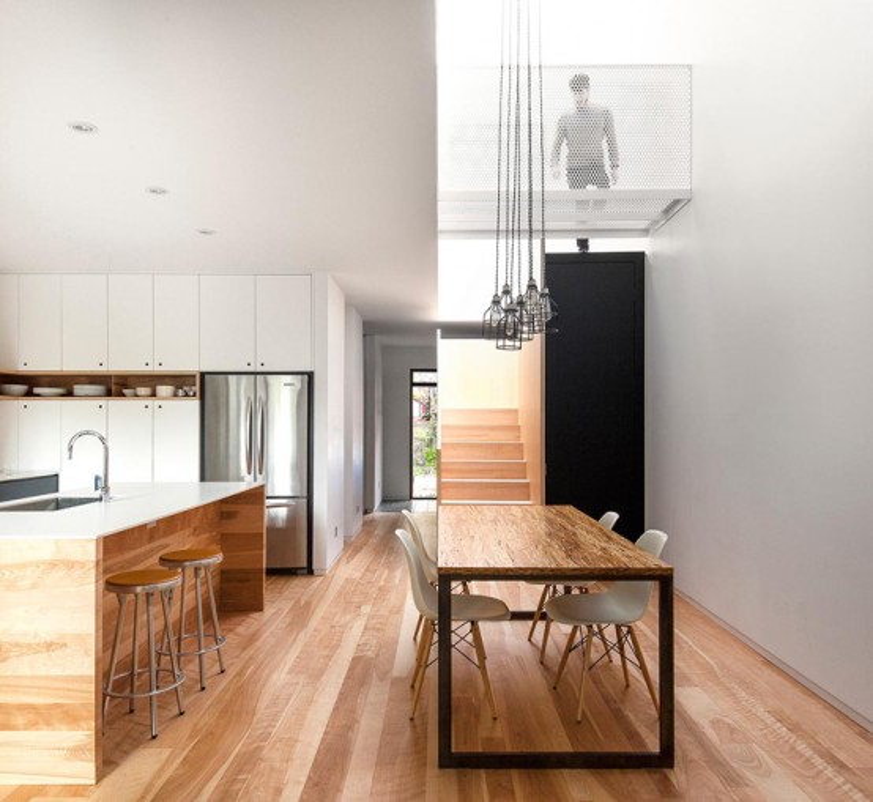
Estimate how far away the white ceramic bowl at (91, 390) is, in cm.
622.7
